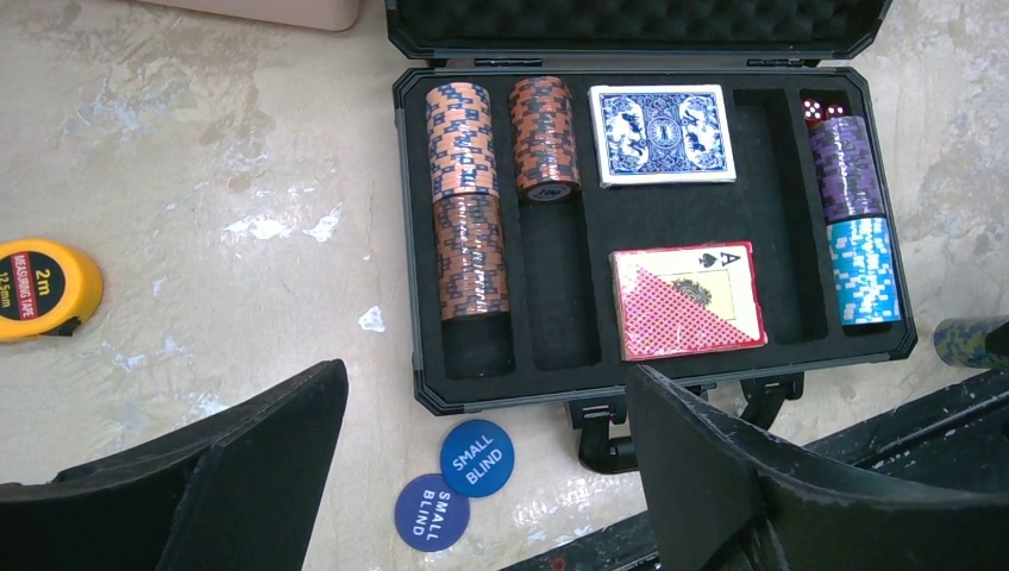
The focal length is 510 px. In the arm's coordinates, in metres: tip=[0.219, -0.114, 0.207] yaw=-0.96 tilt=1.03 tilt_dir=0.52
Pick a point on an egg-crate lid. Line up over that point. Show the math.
Egg-crate lid: pixel (769, 30)
Going straight down, the gripper lands at: (458, 377)
Gap right in the picture: about 0.210 m
Gap up in the picture: about 0.240 m
Picture right, in the arm's axes = (cos(yaw), sin(yaw)) = (cos(-0.96), sin(-0.96)) = (0.574, -0.819)
Picture up, in the arm's axes = (-sin(yaw), cos(yaw)) = (0.819, 0.574)
Move = gap right * picture right + gap up * picture up = 0.210 * (0.574, -0.819) + 0.240 * (0.819, 0.574) = (0.317, -0.034) m
Goal = tip + move = (0.219, -0.114) + (0.317, -0.034) = (0.536, -0.148) m
Length of the move = sqrt(0.317^2 + (-0.034)^2) = 0.319 m
Already lined up (within 0.02 m)? 0.319 >= 0.02, so no
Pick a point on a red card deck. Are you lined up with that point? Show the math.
Red card deck: pixel (688, 308)
Going straight down, the gripper lands at: (458, 377)
Gap right in the picture: about 0.135 m
Gap up in the picture: about 0.041 m
Picture right, in the arm's axes = (cos(yaw), sin(yaw)) = (cos(-0.96), sin(-0.96)) = (0.574, -0.819)
Picture up, in the arm's axes = (-sin(yaw), cos(yaw)) = (0.819, 0.574)
Move = gap right * picture right + gap up * picture up = 0.135 * (0.574, -0.819) + 0.041 * (0.819, 0.574) = (0.111, -0.087) m
Goal = tip + move = (0.219, -0.114) + (0.111, -0.087) = (0.330, -0.201) m
Length of the move = sqrt(0.111^2 + (-0.087)^2) = 0.141 m
Lined up (within 0.02 m)? 0.141 >= 0.02, so no
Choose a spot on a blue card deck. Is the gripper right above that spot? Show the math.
Blue card deck: pixel (660, 125)
Going straight down, the gripper lands at: (458, 377)
Gap right in the picture: about 0.123 m
Gap up in the picture: about 0.158 m
Picture right, in the arm's axes = (cos(yaw), sin(yaw)) = (cos(-0.96), sin(-0.96)) = (0.574, -0.819)
Picture up, in the arm's axes = (-sin(yaw), cos(yaw)) = (0.819, 0.574)
Move = gap right * picture right + gap up * picture up = 0.123 * (0.574, -0.819) + 0.158 * (0.819, 0.574) = (0.200, -0.010) m
Goal = tip + move = (0.219, -0.114) + (0.200, -0.010) = (0.419, -0.124) m
Length of the move = sqrt(0.200^2 + (-0.010)^2) = 0.200 m
Lined up (within 0.02 m)? 0.200 >= 0.02, so no
